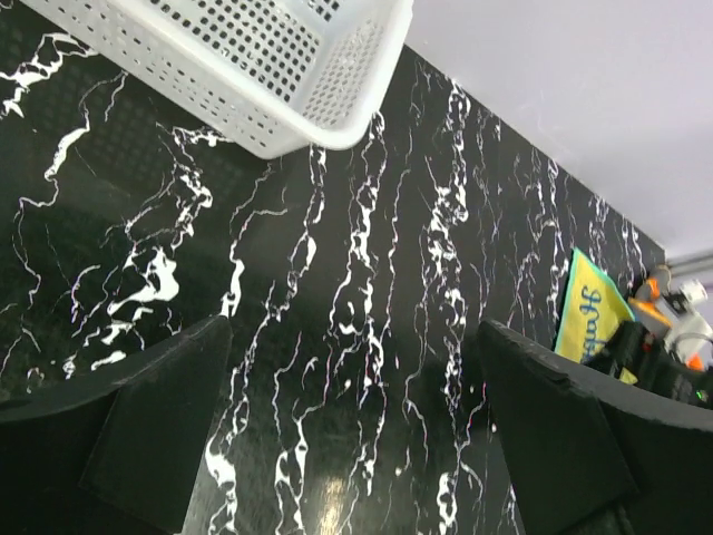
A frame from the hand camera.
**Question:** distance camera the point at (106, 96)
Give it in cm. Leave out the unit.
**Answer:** 32.6

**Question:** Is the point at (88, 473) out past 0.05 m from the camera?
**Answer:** yes

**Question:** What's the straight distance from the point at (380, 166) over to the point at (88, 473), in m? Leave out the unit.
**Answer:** 0.433

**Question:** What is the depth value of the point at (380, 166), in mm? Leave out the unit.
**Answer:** 473

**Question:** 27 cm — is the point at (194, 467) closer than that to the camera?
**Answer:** yes

